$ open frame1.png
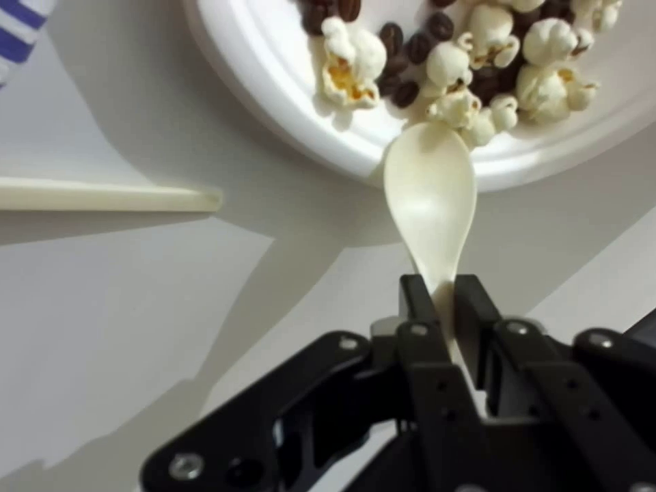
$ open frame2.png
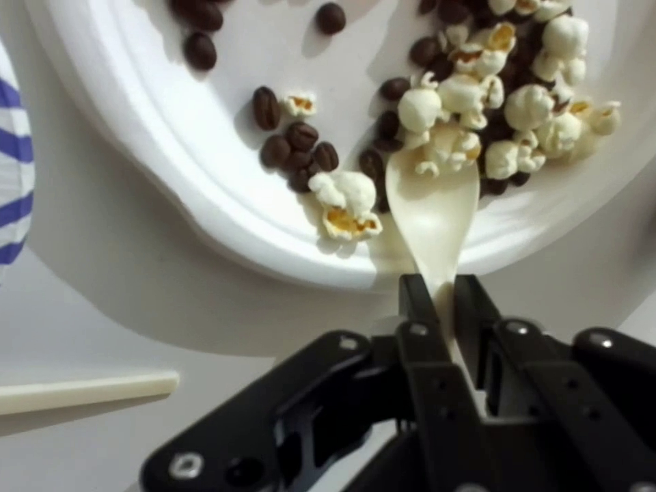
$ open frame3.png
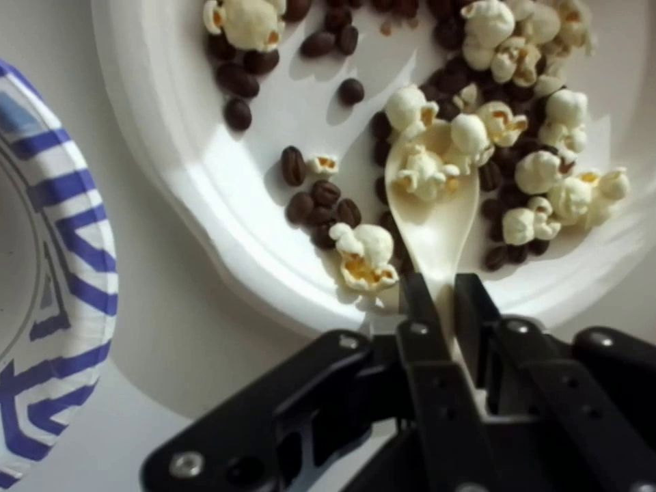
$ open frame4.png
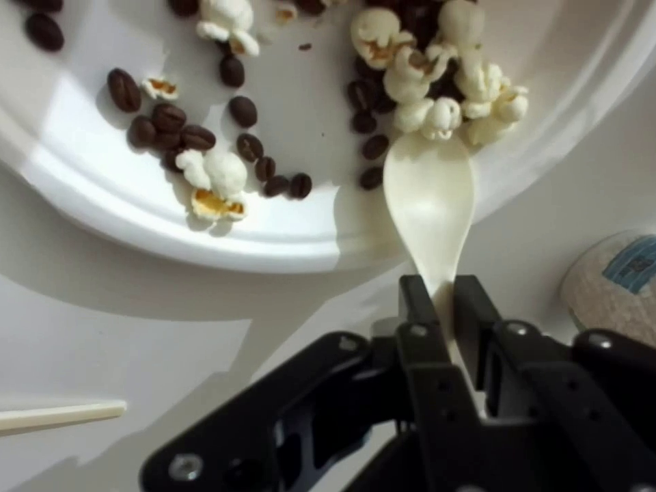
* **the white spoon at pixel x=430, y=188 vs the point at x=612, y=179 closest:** the white spoon at pixel x=430, y=188
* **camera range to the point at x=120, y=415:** 10.4 inches
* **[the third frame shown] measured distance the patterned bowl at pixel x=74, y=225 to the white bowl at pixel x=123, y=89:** 1.7 inches
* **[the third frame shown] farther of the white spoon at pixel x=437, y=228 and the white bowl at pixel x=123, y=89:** the white spoon
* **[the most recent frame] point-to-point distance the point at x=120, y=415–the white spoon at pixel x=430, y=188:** 7.8 inches
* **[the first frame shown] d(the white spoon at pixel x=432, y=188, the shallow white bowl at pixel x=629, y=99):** 3.8 inches
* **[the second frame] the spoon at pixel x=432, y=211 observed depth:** 7.1 inches
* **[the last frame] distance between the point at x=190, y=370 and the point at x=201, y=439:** 6.8 inches
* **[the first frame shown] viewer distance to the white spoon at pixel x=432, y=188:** 7.1 inches
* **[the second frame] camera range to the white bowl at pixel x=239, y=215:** 6.2 inches
